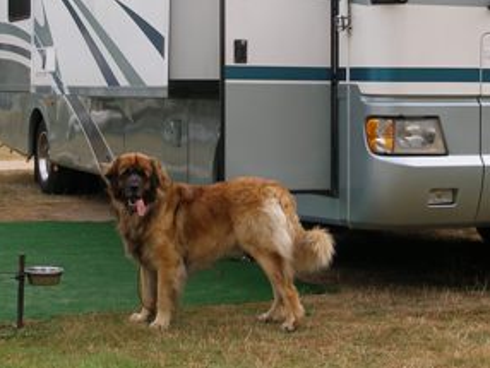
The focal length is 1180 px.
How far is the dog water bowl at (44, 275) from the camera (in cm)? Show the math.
Edges: (24, 273), (64, 273)
Physical size ≈ 20.8 cm
Size in pixels = 64 − 24 = 40 px
Distance = focal length × physical size ÷ size in pixels = 1180 × 20.8 ÷ 40 = 613.6 cm
